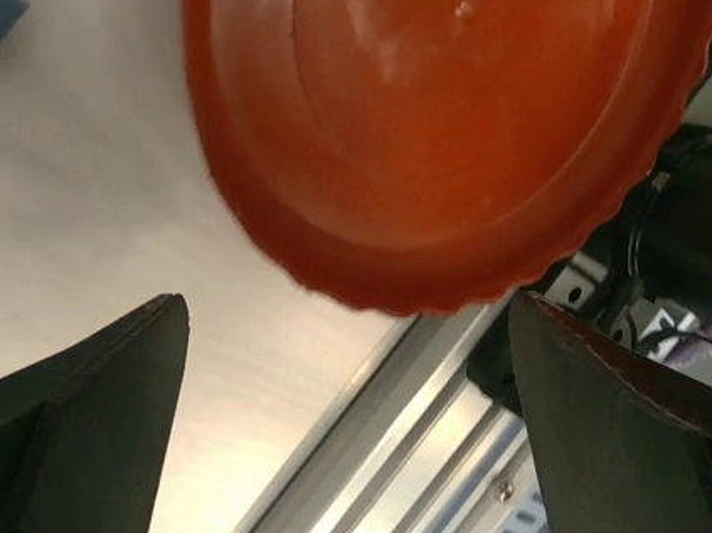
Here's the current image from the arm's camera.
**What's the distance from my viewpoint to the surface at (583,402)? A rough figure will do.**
10 centimeters

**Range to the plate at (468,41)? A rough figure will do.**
18 centimeters

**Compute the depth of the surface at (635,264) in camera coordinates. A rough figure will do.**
24 centimeters

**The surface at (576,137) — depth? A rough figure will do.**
22 centimeters

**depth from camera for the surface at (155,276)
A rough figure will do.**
17 centimeters

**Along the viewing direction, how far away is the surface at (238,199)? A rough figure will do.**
16 centimeters

